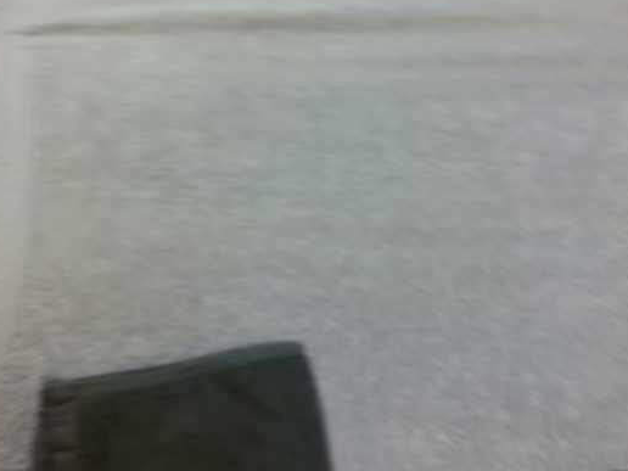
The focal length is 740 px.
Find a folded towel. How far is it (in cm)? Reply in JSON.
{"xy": [190, 444], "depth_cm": 36.5}
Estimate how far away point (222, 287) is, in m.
0.409
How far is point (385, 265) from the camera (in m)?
0.426
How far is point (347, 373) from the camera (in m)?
0.402
